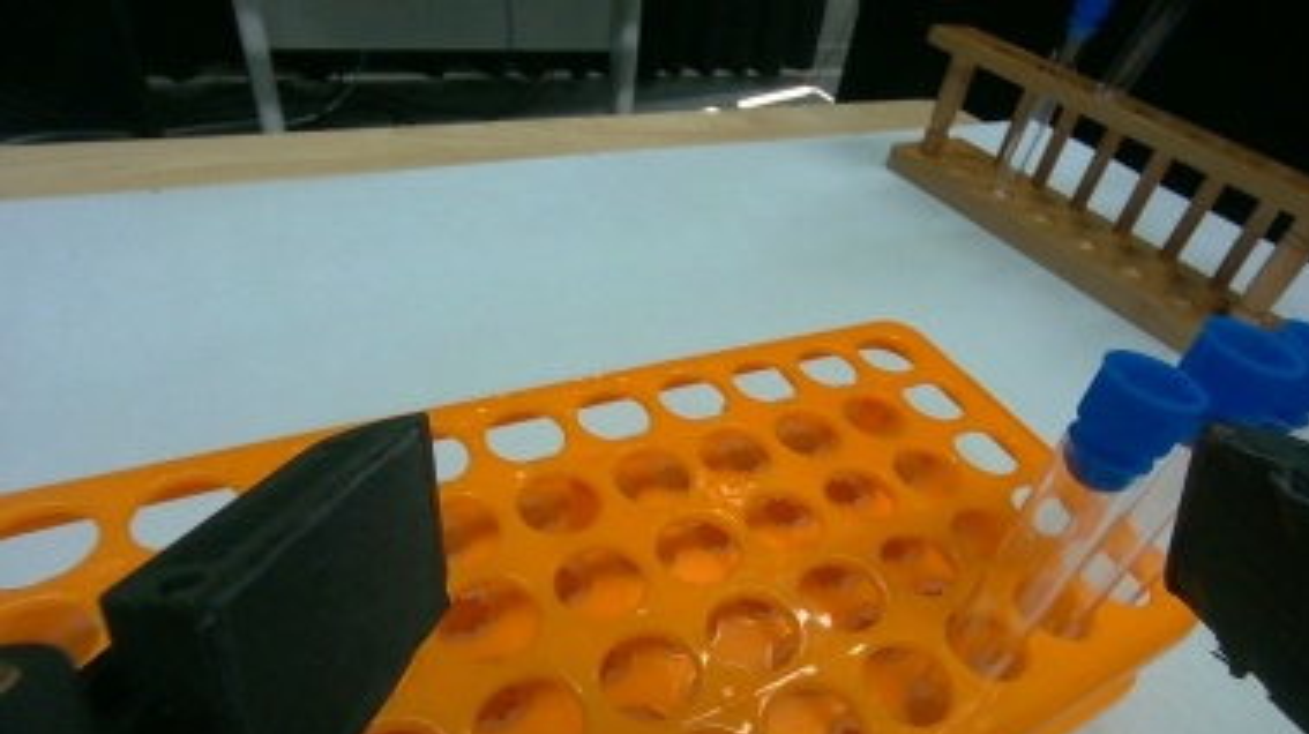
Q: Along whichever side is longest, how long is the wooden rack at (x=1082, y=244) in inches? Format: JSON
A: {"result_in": 8.5}
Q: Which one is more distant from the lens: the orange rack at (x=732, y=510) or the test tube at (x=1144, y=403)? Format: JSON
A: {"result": "orange rack"}
